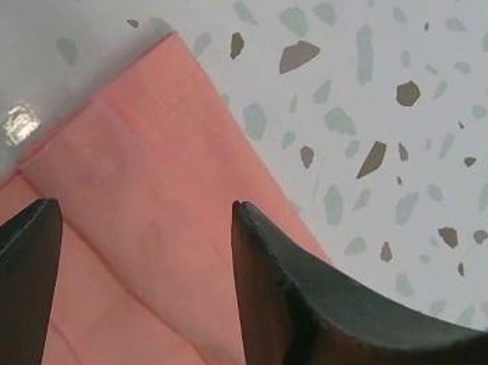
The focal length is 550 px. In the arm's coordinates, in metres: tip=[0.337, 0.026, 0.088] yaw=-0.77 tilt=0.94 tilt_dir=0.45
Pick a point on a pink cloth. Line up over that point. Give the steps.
Pink cloth: at (147, 168)
Going straight down, the gripper lands at: (71, 187)
Offset right in the picture ≈ 0.033 m
Offset up in the picture ≈ 0.007 m
Picture right, in the arm's axes = (cos(yaw), sin(yaw)) = (cos(-0.77), sin(-0.77)) = (0.718, -0.696)
Picture up, in the arm's axes = (-sin(yaw), cos(yaw)) = (0.696, 0.718)
Move = offset right × picture right + offset up × picture up = 0.033 × (0.718, -0.696) + 0.007 × (0.696, 0.718) = (0.029, -0.018) m
Goal = tip + move = (0.337, 0.026) + (0.029, -0.018) = (0.366, 0.008) m
Length of the move = √(0.029² + (-0.018)²) = 0.034 m
Lined up already (within 0.02 m)? 0.034 ≥ 0.02, so no
